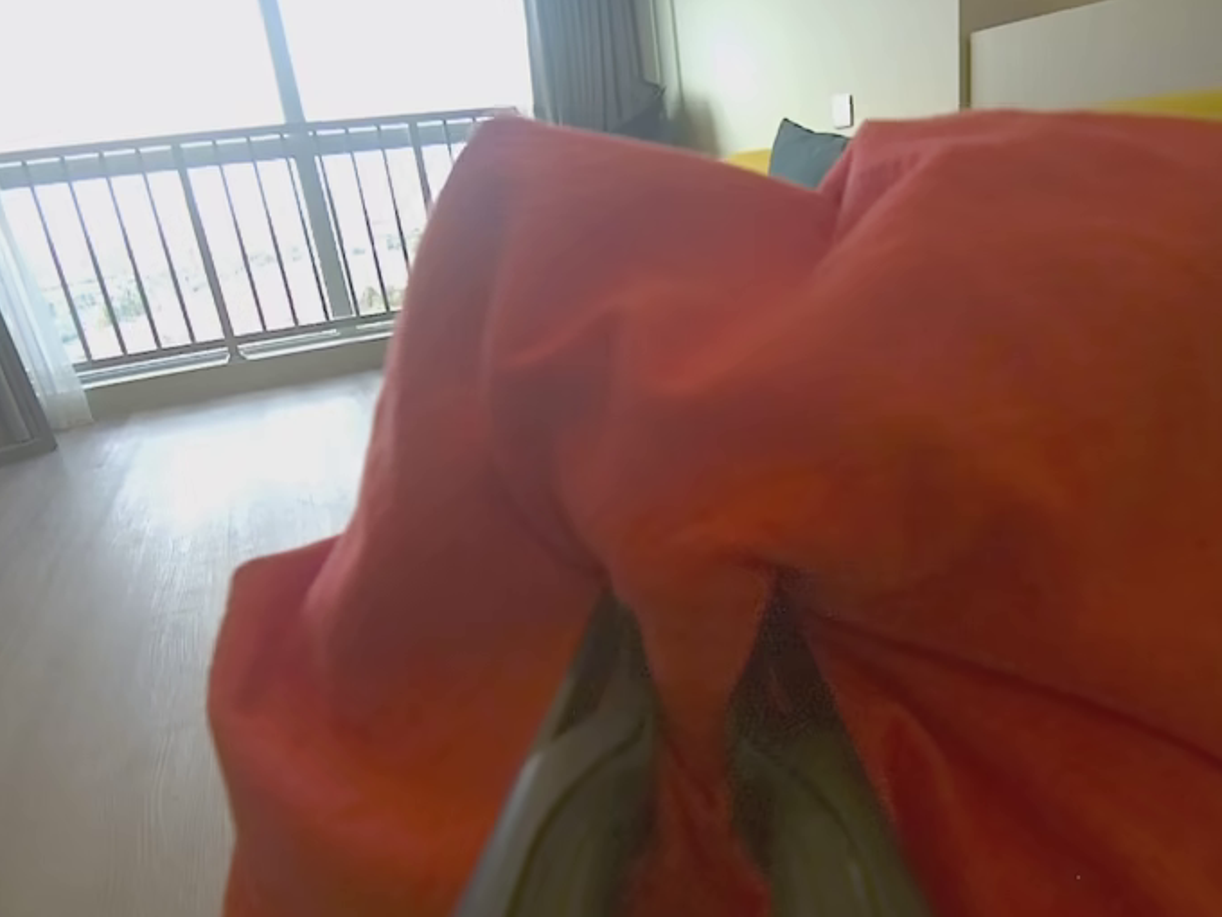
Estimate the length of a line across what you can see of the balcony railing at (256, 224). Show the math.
Real size ~ 71.8 cm
Endpoints: (247, 129), (268, 342)
Size in the image = sqrt((268 - 247)**2 + (342 - 129)**2) = 214 px
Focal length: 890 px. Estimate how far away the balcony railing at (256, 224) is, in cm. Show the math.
Distance from the camera = focal length * real size / size in the image = 890 * 71.8 / 214 = 298.6 cm
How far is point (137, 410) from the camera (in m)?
2.886
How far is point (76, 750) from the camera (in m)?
1.114
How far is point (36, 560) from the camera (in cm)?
175.5
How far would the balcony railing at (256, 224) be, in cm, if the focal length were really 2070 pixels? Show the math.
Distance from the camera = focal length * real size / size in the image = 2070 * 71.8 / 214 = 694.5 cm
